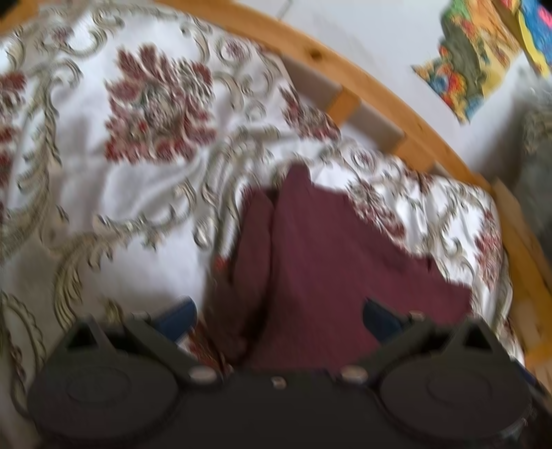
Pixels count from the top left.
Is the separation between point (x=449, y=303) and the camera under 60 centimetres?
yes
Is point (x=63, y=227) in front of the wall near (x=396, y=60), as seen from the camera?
yes
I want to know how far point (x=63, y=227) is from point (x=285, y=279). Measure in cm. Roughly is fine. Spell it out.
nineteen centimetres
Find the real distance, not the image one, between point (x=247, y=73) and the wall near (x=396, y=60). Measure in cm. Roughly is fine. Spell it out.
thirty-six centimetres
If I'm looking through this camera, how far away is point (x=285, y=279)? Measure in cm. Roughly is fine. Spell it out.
twenty-four centimetres
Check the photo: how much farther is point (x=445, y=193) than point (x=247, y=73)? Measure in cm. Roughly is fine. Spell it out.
fourteen centimetres
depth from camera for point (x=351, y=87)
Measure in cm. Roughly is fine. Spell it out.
forty-four centimetres
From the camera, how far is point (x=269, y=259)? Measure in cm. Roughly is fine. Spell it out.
twenty-four centimetres
